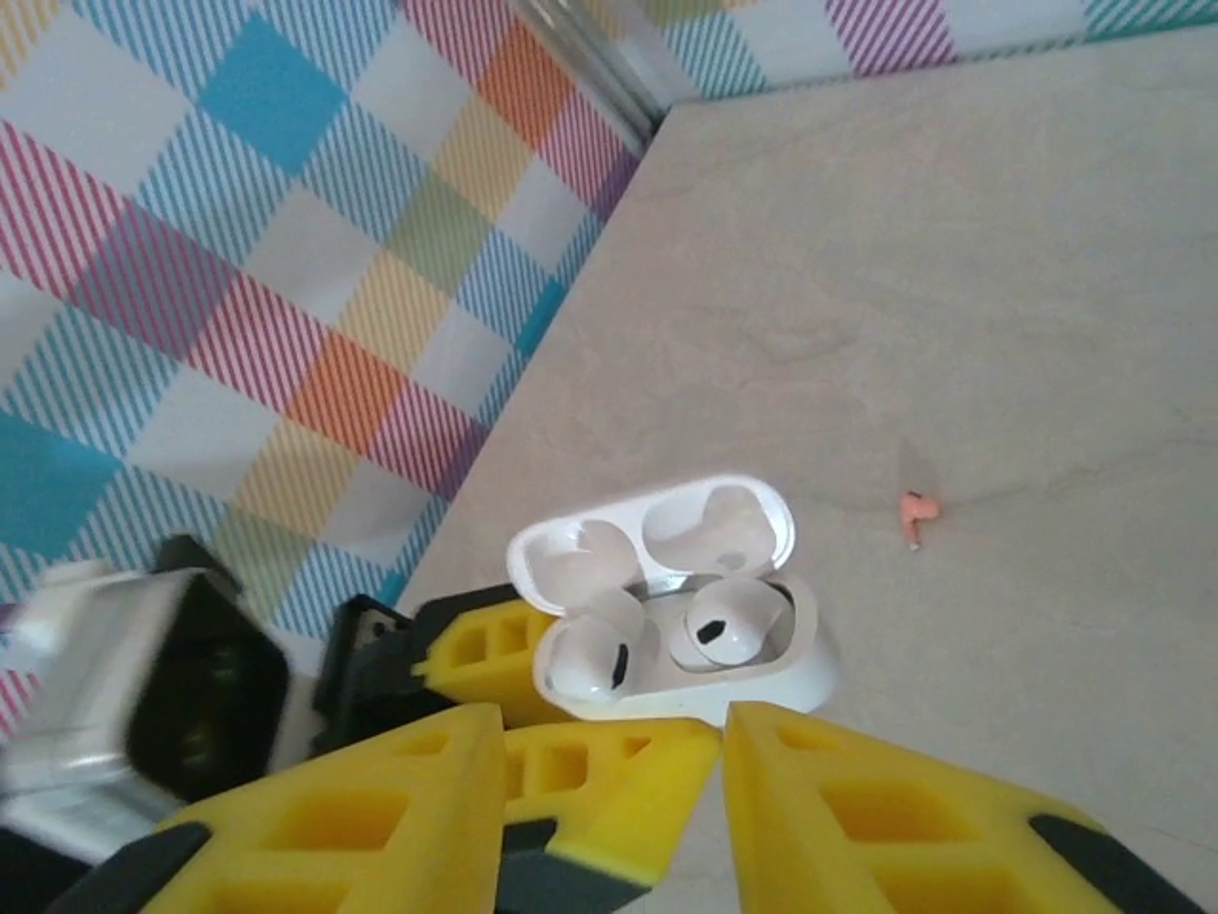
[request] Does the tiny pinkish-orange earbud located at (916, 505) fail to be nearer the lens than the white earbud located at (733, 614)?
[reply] yes
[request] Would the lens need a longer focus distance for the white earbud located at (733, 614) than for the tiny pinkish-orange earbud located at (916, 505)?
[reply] no
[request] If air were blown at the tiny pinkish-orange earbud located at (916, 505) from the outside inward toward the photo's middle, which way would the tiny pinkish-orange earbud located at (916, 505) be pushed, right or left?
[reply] left
